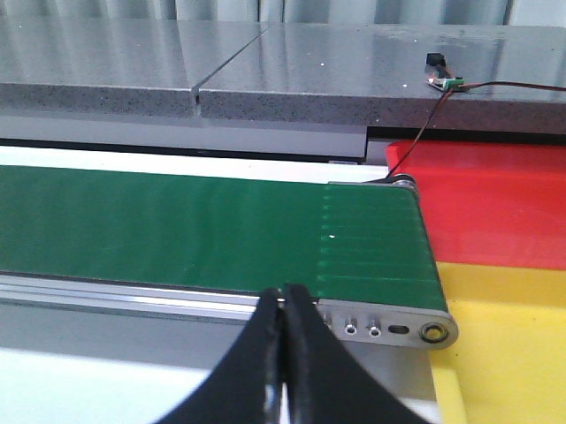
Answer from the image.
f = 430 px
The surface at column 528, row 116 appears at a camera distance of 509 mm.
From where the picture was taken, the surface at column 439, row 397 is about 255 mm away.
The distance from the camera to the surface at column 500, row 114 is 512 mm.
